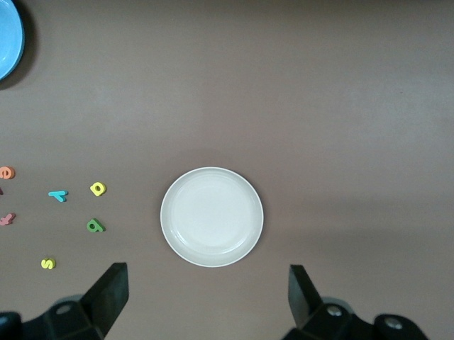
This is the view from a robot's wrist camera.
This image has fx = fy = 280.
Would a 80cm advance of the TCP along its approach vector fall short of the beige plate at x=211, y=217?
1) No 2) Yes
1
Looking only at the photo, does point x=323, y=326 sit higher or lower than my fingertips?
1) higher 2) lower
2
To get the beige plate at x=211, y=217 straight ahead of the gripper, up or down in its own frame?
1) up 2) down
2
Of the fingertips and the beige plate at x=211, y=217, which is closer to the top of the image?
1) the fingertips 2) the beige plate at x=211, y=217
2
